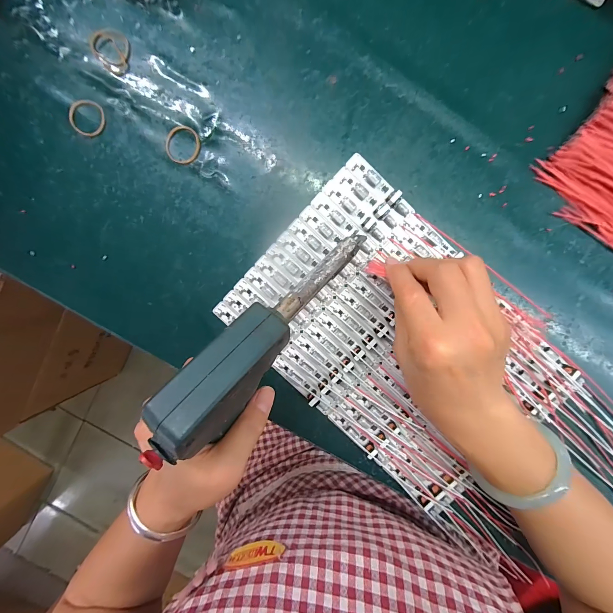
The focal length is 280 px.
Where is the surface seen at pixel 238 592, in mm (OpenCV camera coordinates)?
(-42, 175, 175)

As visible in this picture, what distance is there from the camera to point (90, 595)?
0.823 feet

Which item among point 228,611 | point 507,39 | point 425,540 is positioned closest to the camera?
point 228,611

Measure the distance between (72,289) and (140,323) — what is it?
0.074 m

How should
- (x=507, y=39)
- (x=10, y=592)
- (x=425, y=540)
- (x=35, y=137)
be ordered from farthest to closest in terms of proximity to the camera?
(x=10, y=592) > (x=35, y=137) > (x=507, y=39) > (x=425, y=540)

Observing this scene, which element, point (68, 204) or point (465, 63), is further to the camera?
point (68, 204)

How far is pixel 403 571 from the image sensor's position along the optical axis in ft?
0.599

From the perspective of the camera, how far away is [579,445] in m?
0.270

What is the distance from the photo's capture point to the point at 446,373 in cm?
17.1

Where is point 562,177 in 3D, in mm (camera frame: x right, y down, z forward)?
(219, -110, 243)

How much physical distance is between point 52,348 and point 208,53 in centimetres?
72.6

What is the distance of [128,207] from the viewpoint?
0.858 ft

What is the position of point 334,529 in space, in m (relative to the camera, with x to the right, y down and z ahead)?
(0.021, 0.167, 0.213)

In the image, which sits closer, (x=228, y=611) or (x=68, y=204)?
(x=228, y=611)

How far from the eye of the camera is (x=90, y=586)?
0.831ft

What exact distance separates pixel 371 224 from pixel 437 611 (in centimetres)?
26.3

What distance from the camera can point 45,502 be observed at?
1.161 meters

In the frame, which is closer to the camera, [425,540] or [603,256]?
[425,540]

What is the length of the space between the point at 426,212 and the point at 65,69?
34.1 cm

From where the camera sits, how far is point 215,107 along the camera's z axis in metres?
0.249

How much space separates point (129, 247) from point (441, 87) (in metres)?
0.310

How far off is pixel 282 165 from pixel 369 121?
8.4 centimetres

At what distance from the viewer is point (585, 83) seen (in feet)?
0.770
